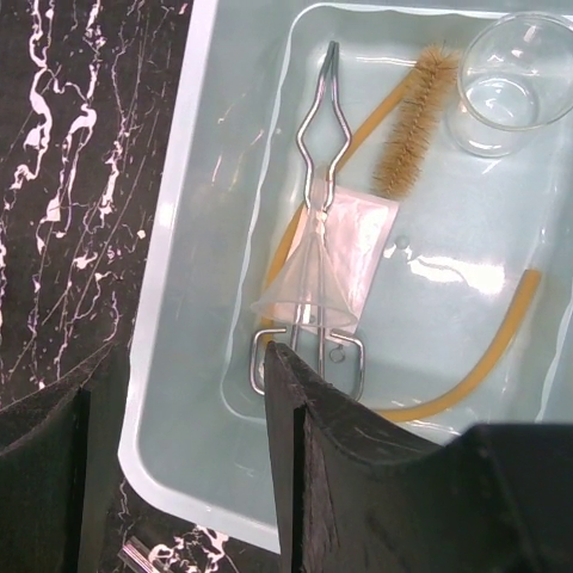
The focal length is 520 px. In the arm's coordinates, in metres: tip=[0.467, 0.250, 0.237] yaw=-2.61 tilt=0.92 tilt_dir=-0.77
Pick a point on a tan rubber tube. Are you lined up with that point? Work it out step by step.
Tan rubber tube: at (492, 361)
Spot straight below the gripper: (310, 316)
Gap right in the image ≈ 0.111 m
Gap up in the image ≈ -0.027 m
Image right, in the arm's axes = (cos(yaw), sin(yaw)) = (cos(-2.61), sin(-2.61)) = (-0.862, -0.507)
Image up, in the arm's axes = (-sin(yaw), cos(yaw)) = (0.507, -0.862)
Move = gap right × image right + gap up × image up = 0.111 × (-0.862, -0.507) + (-0.027) × (0.507, -0.862) = (-0.109, -0.033) m
Target = tip + move = (0.467, 0.250) + (-0.109, -0.033) = (0.358, 0.217) m
Length of the move = √((-0.109)² + (-0.033)²) = 0.114 m
Lined up (within 0.02 m)? 0.114 ≥ 0.02, so no
